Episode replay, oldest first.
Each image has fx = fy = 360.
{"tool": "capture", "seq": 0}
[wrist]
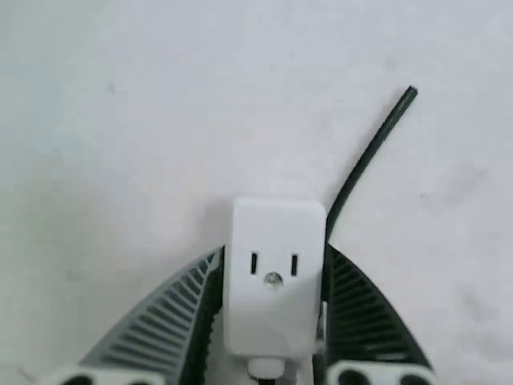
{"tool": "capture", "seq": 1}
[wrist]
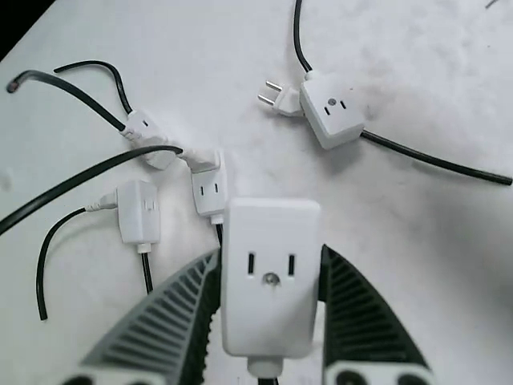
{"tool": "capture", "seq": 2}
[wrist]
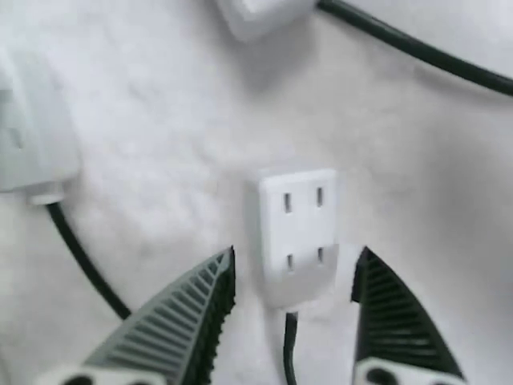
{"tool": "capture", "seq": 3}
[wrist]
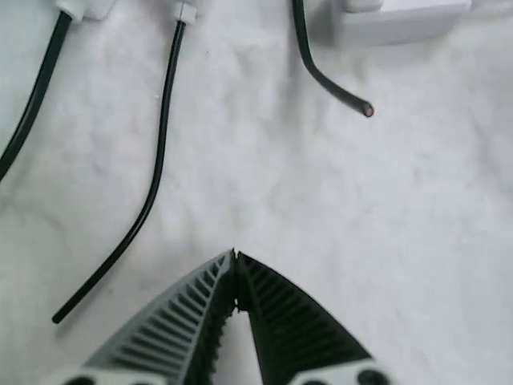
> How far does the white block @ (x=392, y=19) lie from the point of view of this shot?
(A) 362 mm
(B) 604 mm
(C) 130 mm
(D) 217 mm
(C)
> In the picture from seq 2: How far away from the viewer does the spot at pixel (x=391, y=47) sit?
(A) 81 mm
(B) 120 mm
(B)
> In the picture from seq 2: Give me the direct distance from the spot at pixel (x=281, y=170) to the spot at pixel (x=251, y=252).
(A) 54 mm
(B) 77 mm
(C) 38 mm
(C)
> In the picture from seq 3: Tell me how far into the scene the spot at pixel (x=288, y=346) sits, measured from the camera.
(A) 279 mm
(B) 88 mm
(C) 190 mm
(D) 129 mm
(B)
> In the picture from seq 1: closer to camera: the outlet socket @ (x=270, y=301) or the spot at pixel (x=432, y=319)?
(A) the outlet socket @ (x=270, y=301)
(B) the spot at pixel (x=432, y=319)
(A)
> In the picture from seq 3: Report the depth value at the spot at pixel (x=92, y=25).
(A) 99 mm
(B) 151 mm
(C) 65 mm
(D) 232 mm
(B)
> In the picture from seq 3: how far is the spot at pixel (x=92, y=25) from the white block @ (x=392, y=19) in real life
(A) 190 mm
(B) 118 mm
(B)
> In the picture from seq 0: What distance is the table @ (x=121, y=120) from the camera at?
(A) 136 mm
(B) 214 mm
(A)
